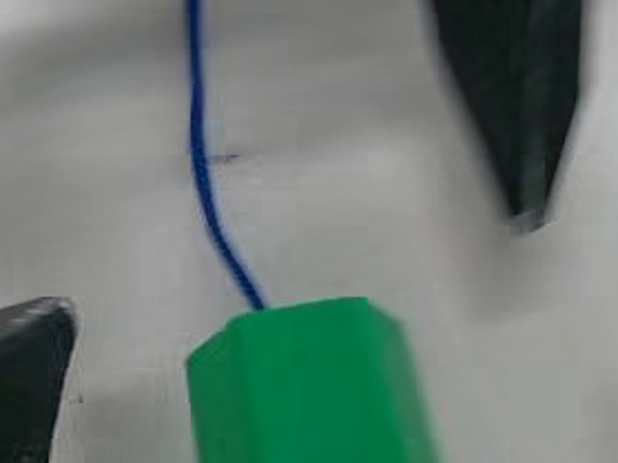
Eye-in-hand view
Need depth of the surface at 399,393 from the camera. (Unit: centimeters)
~11.8 centimeters

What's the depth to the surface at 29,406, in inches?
~3.4 inches

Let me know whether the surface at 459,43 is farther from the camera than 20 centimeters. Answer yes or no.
No

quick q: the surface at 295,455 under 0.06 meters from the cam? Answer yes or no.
No

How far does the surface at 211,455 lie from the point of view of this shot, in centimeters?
~11.4 centimeters

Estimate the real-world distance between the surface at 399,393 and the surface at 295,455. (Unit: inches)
~0.7 inches

